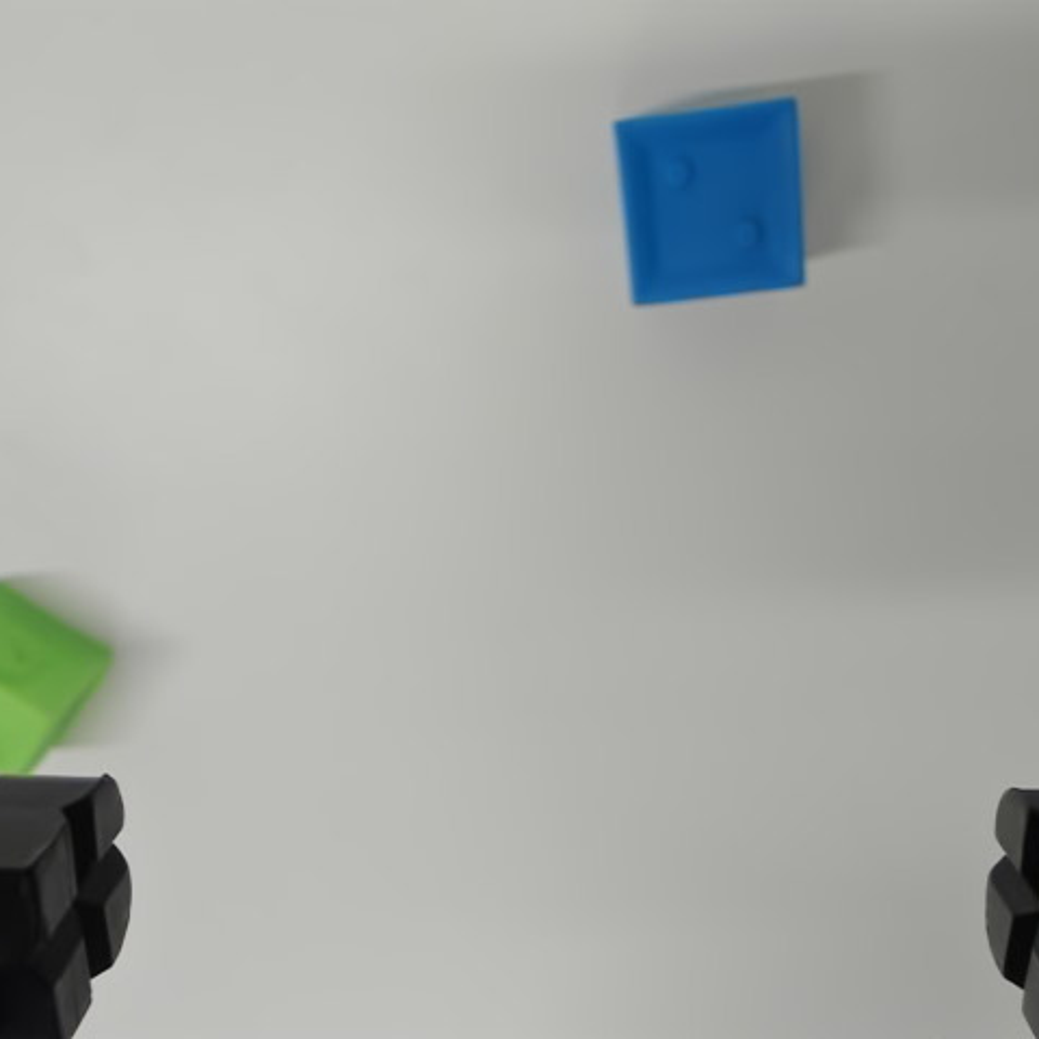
Given a maximum jaw aperture of 10 centimetres, is the blue cube at pixel [711, 174] narrow enough to be grasped between the jaws? Reply YES or NO.
YES.
Does the blue cube at pixel [711, 174] need moving right or left to be centred horizontally in the frame?
left
